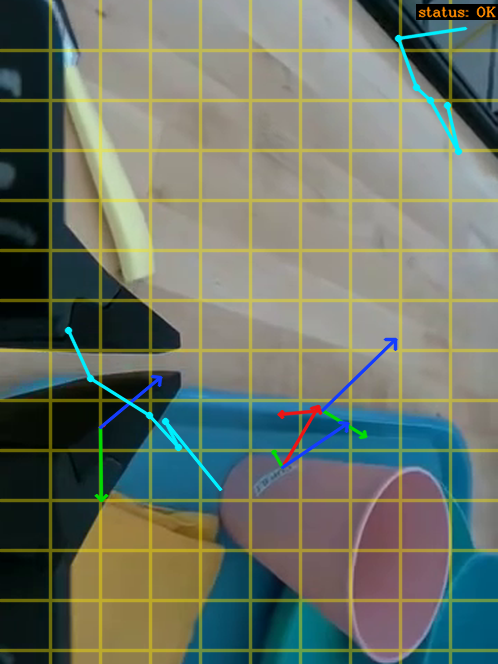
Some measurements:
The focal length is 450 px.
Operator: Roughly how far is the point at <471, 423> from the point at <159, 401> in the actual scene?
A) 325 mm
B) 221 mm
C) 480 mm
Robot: C
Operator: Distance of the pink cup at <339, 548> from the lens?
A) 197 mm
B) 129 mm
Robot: A
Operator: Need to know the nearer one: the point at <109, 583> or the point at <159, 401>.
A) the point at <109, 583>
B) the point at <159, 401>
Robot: B
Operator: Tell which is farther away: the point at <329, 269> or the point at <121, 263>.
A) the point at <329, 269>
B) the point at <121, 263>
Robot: A
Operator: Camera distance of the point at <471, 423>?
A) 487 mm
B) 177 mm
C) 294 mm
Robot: A
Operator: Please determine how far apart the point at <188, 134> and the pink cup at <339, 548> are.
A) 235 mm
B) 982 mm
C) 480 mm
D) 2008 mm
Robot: A
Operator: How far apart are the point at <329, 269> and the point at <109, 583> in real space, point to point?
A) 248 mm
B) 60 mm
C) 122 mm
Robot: A
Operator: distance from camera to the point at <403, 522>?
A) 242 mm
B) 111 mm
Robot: A
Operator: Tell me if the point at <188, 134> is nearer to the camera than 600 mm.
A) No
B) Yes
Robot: B
